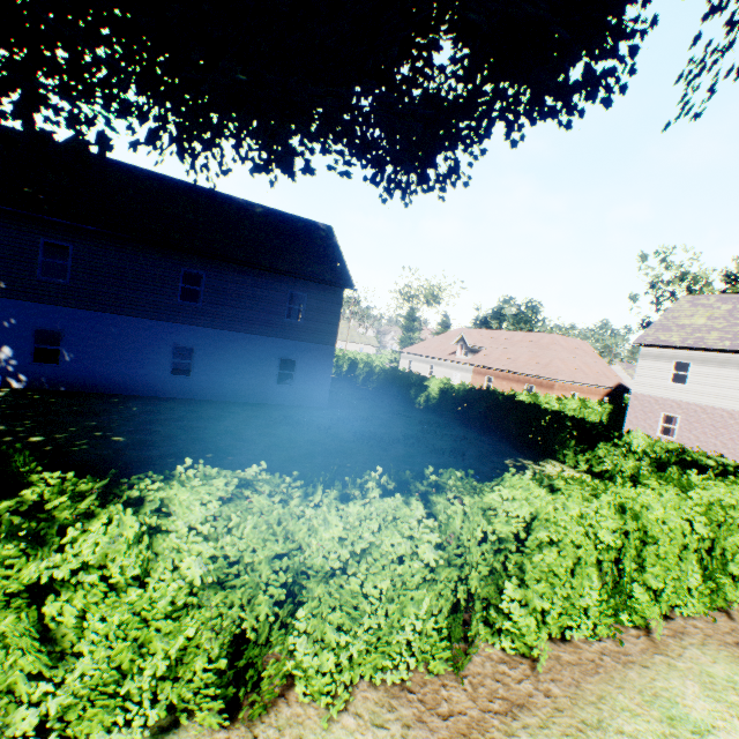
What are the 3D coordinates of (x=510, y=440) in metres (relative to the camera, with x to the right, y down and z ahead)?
(7.71, 3.87, 20.14)

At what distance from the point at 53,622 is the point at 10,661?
0.31 metres

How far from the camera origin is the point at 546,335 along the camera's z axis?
126 ft

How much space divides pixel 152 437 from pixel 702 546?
13916 millimetres

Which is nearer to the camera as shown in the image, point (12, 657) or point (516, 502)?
point (12, 657)

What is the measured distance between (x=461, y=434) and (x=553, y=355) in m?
20.0

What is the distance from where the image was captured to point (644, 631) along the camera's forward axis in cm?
625

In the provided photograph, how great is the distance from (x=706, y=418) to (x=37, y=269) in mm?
35243

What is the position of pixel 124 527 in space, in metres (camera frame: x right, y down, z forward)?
(-2.15, 1.38, 3.24)

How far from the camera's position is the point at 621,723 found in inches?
177

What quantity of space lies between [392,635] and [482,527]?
5.59 ft

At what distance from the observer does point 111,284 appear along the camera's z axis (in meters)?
15.9

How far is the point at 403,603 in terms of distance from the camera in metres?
4.16

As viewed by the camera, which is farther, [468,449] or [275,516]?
[468,449]

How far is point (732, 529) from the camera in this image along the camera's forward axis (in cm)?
682

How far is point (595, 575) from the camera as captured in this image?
5570mm

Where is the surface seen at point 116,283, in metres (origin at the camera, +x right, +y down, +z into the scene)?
(-10.93, -3.71, 15.93)

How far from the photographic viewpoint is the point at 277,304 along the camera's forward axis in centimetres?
1911

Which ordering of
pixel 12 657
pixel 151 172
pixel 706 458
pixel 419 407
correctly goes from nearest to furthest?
pixel 12 657 → pixel 706 458 → pixel 151 172 → pixel 419 407

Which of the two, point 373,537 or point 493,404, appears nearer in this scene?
point 373,537

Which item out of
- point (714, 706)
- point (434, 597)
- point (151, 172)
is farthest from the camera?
point (151, 172)

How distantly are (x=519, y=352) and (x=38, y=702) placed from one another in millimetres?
39260

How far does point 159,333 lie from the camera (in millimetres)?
16922
